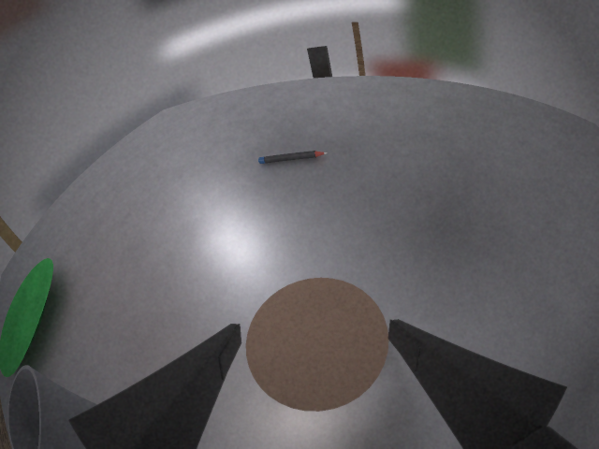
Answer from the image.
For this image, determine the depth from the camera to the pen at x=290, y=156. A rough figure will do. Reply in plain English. Measured from the camera, the pen at x=290, y=156 is 32 cm away.
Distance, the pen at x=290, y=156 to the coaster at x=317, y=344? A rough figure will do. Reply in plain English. Between the pen at x=290, y=156 and the coaster at x=317, y=344, the distance is 24 cm.
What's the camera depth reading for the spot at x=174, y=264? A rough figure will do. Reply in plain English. The depth at the spot at x=174, y=264 is 23 cm.
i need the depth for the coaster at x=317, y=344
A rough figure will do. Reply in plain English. The depth at the coaster at x=317, y=344 is 15 cm.
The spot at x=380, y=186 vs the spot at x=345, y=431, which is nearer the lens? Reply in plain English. For the spot at x=380, y=186 versus the spot at x=345, y=431, closer to the camera is the spot at x=345, y=431.
